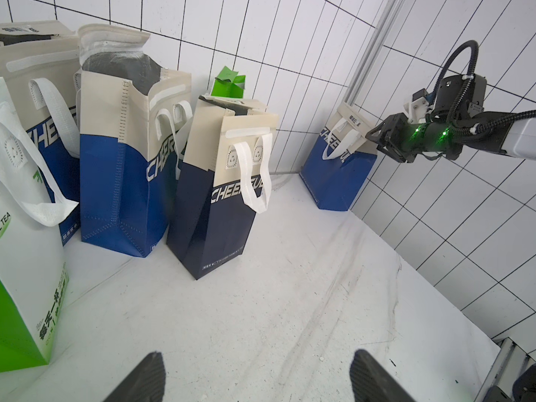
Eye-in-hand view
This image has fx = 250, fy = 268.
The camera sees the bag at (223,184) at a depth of 366 mm.
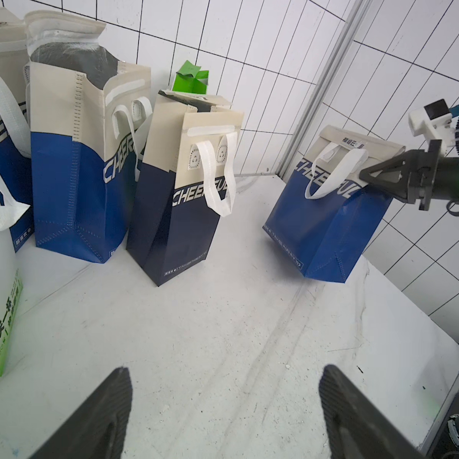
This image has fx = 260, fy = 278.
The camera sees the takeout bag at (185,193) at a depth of 365 mm.
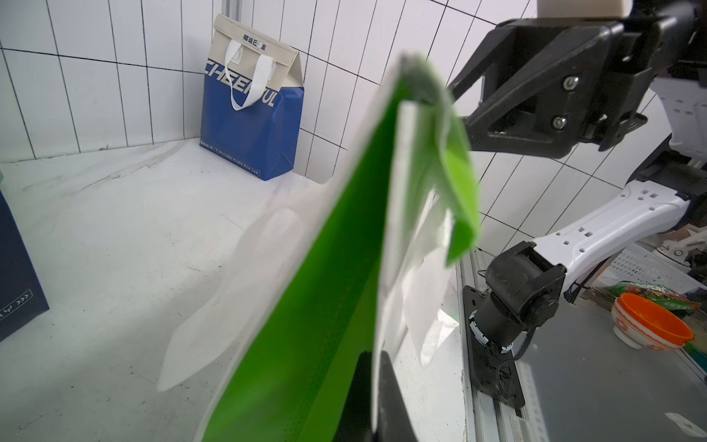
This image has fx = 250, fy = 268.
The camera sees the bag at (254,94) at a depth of 502 mm.
